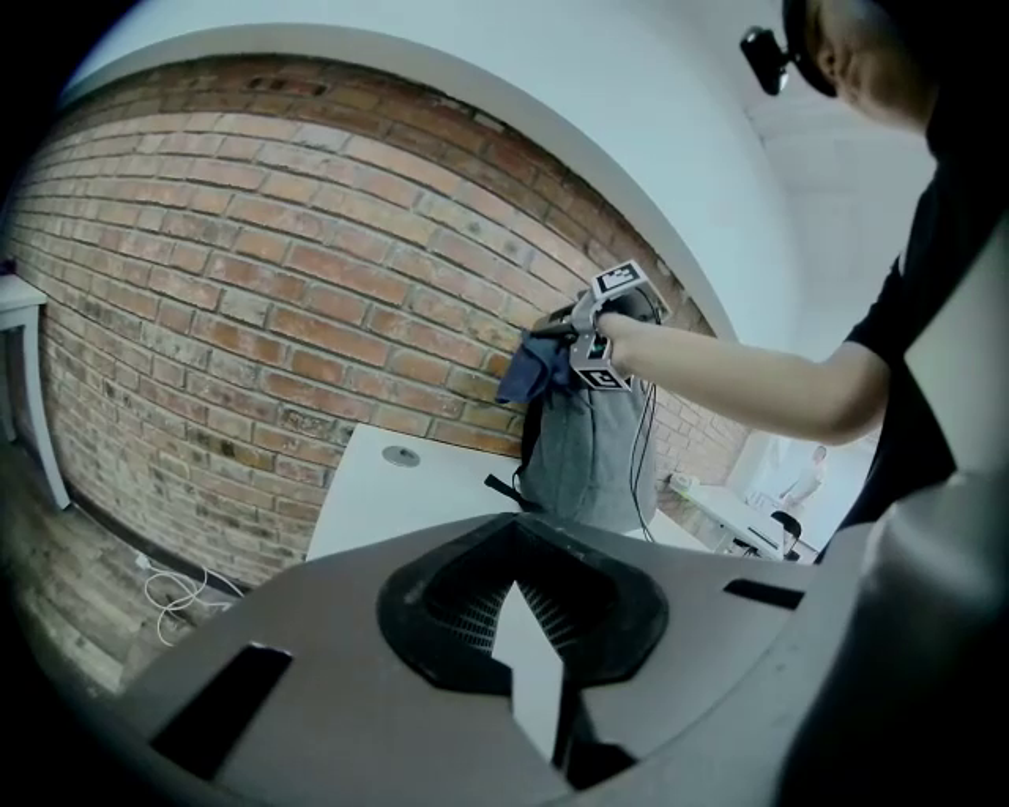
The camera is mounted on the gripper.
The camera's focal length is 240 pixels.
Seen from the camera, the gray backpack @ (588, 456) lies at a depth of 322 mm.
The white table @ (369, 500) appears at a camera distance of 262 mm.
